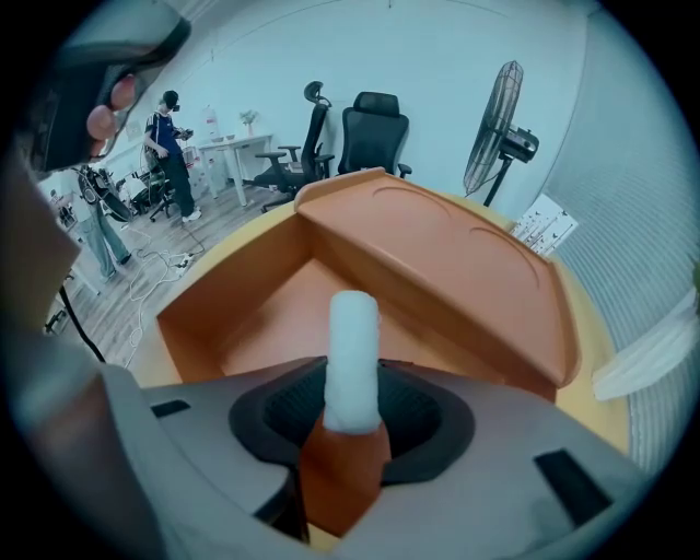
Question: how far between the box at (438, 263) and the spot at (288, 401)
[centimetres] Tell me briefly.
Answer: It's about 11.8cm.

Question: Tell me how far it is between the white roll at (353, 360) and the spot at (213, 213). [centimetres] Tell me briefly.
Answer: Close to 249.9cm.

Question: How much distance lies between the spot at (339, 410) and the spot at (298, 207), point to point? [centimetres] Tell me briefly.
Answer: Close to 15.6cm.

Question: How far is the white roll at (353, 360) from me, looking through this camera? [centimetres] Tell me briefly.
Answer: Roughly 9.4cm from the viewpoint.

